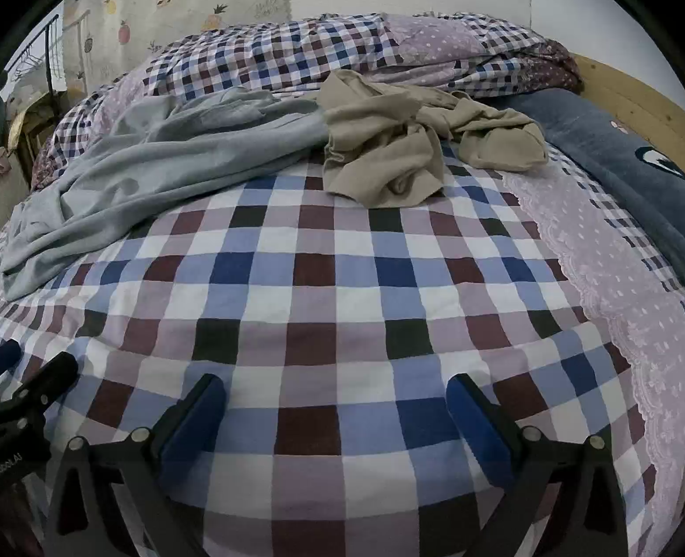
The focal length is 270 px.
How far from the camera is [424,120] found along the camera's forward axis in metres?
0.272

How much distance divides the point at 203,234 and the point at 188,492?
15.6 centimetres

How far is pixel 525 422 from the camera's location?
88 mm

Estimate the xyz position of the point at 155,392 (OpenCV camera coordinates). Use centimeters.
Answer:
(-8.4, 5.0, 9.2)

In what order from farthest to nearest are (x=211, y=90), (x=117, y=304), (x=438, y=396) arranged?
(x=211, y=90)
(x=117, y=304)
(x=438, y=396)

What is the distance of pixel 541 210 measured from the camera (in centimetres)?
22.3

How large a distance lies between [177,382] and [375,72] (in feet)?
2.300

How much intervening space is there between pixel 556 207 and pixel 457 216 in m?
0.163

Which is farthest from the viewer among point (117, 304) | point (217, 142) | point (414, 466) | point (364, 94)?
point (364, 94)

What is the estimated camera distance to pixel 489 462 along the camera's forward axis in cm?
6.2

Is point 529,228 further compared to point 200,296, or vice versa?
point 529,228

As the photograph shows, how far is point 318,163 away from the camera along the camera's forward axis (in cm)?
23.4

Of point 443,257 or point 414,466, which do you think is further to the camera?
point 443,257

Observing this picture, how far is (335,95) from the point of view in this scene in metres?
0.247

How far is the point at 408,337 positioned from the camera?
0.418 feet

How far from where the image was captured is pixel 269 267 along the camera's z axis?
0.151 m

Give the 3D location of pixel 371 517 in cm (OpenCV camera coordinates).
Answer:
(1.1, 8.5, 6.8)

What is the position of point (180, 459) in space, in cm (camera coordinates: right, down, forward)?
(-5.0, 5.5, 5.8)

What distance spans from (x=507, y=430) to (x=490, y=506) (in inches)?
1.66

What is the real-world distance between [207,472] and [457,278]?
0.545 feet

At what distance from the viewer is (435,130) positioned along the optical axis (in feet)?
0.912

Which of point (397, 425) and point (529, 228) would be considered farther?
point (529, 228)

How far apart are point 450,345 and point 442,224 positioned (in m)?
0.103
